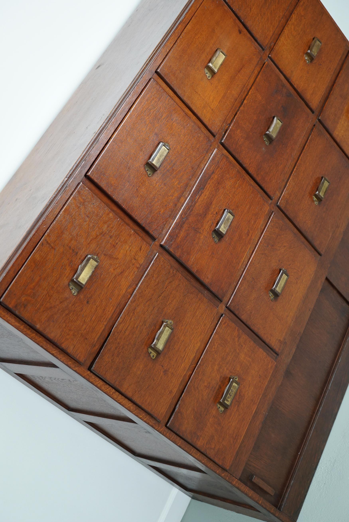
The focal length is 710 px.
The brass label holder near [161, 338] is how far from the camera? Round it. Answer in a sentence.
From the viewpoint of this photo, the brass label holder near [161, 338] is 1.3 metres away.

The wooden drawer near [143, 331] is how far from the camera? Round it. Answer in a sentence.
From the viewpoint of this photo, the wooden drawer near [143, 331] is 1.3 metres away.

The surface at [311, 382] is how far from the camera? Round it. Answer in a sentence.
From the viewpoint of this photo, the surface at [311, 382] is 1.7 metres away.

The surface at [22, 295] is how far from the camera? Round it. Answer in a sentence.
From the viewpoint of this photo, the surface at [22, 295] is 1.1 metres away.

The surface at [215, 231] is how far from the camera? Round it. Answer in a sentence.
From the viewpoint of this photo, the surface at [215, 231] is 1.4 metres away.

